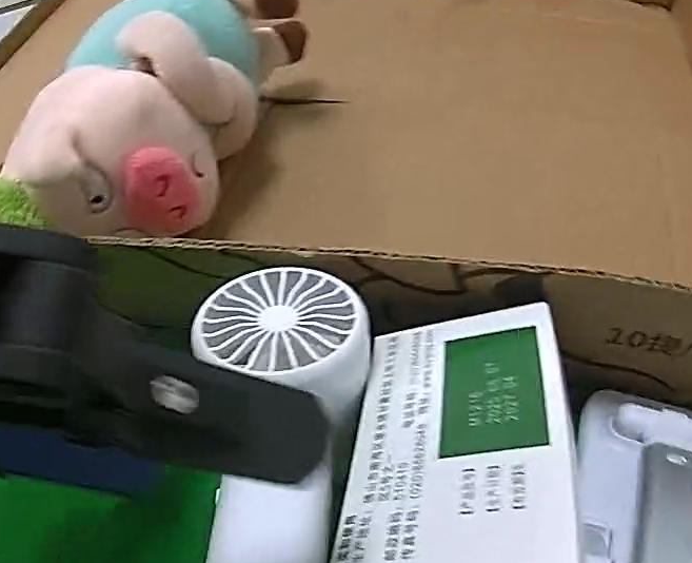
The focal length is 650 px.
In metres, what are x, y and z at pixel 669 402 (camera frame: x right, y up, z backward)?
(0.129, -0.040, -0.231)

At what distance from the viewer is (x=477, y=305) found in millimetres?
216

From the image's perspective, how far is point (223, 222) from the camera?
36.3 centimetres

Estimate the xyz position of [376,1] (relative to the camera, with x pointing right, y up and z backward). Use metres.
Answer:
(0.036, 0.240, -0.522)

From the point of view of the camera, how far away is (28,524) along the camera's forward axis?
220mm

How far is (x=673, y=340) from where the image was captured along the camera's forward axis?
20.4 cm

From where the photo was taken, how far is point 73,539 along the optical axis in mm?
214

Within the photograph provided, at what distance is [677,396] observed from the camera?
229 millimetres

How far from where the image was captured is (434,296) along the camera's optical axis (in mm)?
219

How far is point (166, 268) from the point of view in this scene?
0.786 feet

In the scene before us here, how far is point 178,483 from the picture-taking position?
232 millimetres

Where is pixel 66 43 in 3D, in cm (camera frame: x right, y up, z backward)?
(-20.0, 19.2, -44.3)
